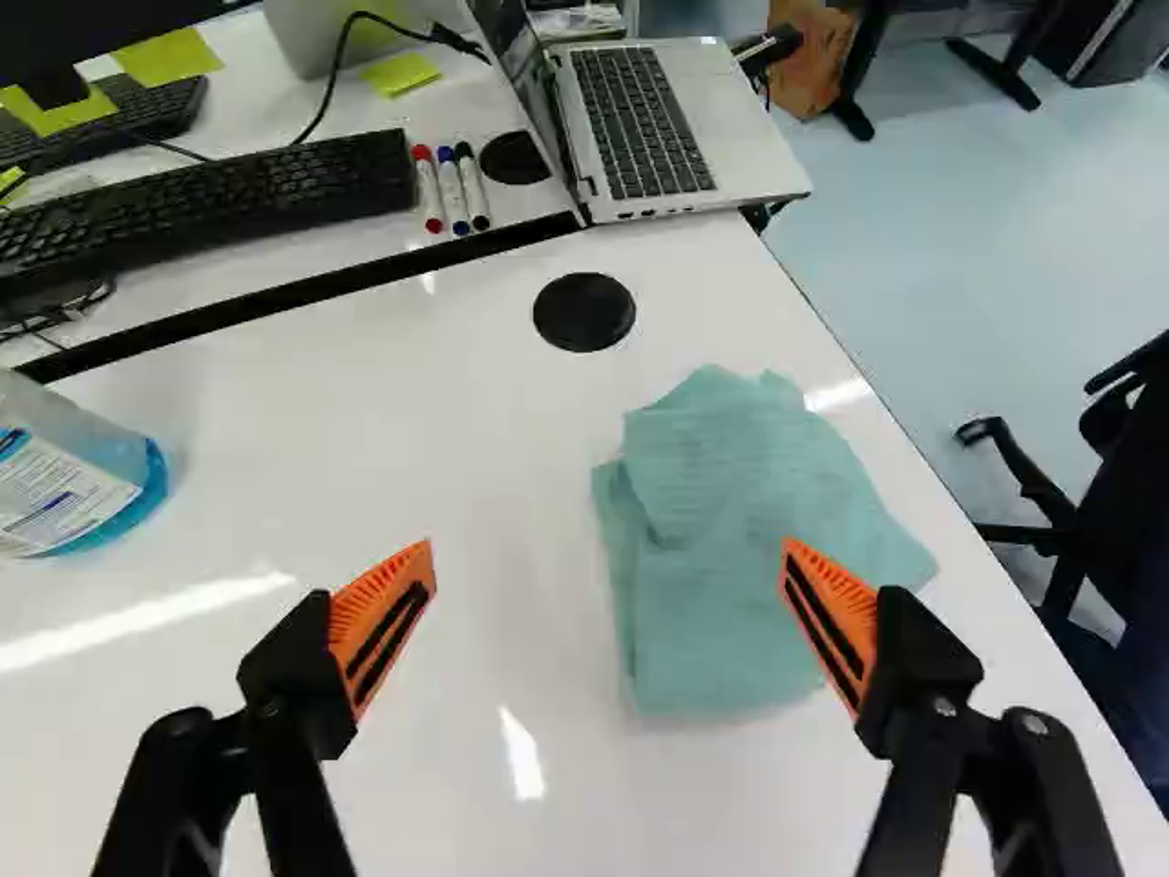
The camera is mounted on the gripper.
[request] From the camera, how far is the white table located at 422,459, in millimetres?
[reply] The white table located at 422,459 has a depth from the camera of 323 millimetres.
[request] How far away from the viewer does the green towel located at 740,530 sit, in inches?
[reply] Looking through the camera, the green towel located at 740,530 is about 9.6 inches away.
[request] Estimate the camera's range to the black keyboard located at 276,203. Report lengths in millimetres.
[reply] Relative to the camera, the black keyboard located at 276,203 sits at a depth of 401 millimetres.
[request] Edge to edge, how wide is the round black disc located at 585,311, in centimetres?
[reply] Width-wise, the round black disc located at 585,311 comes in at 8.9 centimetres.
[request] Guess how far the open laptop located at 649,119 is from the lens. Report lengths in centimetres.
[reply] The depth of the open laptop located at 649,119 is 46.6 centimetres.
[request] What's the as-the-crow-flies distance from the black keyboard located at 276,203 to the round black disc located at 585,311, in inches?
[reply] The distance from the black keyboard located at 276,203 to the round black disc located at 585,311 is 12.2 inches.
